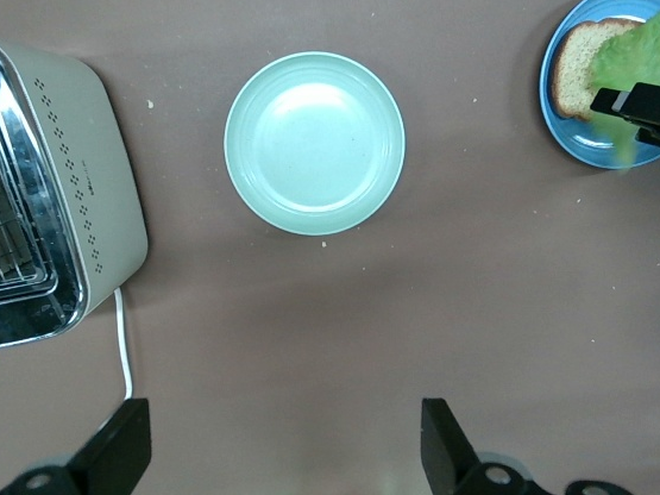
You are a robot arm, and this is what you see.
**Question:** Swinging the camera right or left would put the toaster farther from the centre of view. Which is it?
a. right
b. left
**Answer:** a

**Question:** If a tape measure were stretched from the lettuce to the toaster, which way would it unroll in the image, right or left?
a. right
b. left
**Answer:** b

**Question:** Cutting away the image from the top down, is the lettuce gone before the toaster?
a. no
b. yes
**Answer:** b

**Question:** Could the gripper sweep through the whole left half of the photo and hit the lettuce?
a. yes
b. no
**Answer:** b

